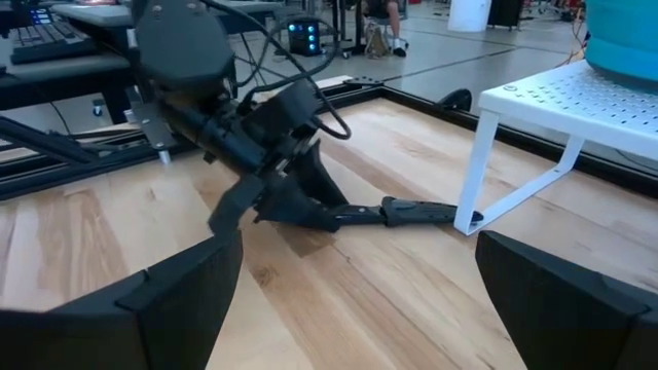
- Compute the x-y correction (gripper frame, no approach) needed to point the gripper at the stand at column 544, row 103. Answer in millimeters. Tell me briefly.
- Shift 135 mm to the right and 30 mm up.
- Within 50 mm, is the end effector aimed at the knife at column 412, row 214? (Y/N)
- N
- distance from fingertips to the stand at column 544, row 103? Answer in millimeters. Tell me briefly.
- Around 195 mm, I'd say.
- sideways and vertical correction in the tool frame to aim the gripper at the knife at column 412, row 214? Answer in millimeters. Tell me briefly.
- It's 71 mm to the right and 84 mm down.
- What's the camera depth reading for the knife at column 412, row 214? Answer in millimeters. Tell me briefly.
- 330 mm.
